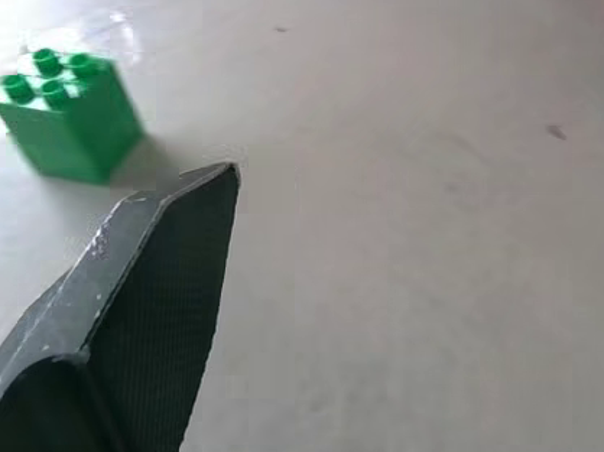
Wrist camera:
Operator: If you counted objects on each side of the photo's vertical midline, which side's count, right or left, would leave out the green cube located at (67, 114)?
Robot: right
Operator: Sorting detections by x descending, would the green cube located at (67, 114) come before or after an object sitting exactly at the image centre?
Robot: after
